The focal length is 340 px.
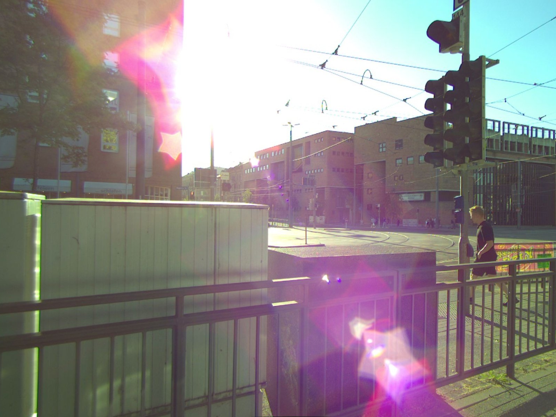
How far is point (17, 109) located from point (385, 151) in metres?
66.2

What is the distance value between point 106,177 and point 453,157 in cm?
2587

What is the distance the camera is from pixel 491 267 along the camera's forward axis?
5.75 m

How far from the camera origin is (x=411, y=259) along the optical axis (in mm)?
11861

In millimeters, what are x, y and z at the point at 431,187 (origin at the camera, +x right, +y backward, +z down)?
(28354, -61848, -3625)

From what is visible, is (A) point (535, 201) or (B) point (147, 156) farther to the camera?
(A) point (535, 201)

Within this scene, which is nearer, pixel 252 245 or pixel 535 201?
pixel 252 245

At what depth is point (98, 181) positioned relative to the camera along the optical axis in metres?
25.4

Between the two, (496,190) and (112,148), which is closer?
(112,148)

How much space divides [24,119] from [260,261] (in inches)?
349

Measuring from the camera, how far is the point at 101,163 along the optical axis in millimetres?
25703

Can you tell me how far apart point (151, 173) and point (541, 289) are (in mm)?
25784

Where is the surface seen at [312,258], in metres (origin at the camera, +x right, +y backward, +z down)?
(1.22, -12.05, 1.71)

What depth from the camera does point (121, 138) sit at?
26302mm

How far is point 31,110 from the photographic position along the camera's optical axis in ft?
38.7

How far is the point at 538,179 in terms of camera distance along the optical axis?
6536 centimetres

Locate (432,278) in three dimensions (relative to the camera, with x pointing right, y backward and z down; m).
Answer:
(3.90, -8.45, 1.69)

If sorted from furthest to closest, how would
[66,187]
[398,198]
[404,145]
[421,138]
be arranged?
[404,145]
[398,198]
[66,187]
[421,138]

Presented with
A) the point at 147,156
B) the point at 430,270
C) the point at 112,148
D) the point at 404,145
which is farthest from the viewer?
the point at 404,145

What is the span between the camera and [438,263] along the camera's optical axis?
424 inches

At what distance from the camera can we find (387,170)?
69.3 meters

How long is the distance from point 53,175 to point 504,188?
7030 centimetres

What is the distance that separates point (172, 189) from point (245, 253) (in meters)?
16.2
